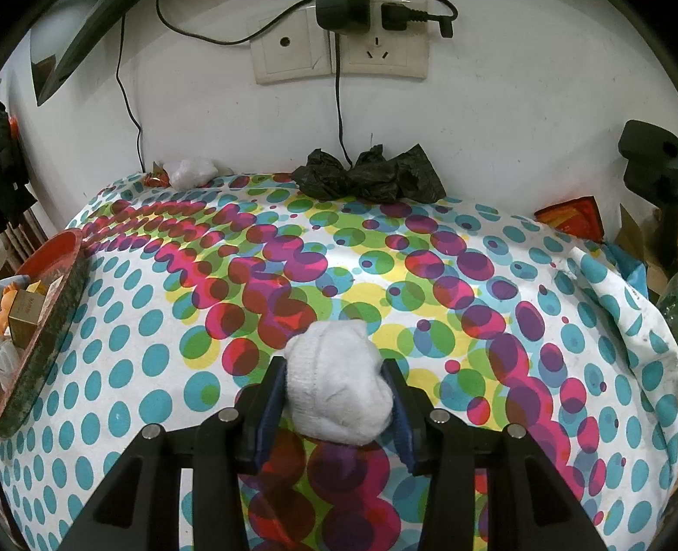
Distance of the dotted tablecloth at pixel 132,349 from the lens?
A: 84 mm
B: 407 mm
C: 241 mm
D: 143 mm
D
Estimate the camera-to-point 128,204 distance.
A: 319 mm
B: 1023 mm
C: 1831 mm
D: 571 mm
A
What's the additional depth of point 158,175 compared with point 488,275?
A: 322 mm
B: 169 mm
B
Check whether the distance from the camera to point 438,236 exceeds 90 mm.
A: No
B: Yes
B
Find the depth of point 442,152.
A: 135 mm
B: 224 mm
B
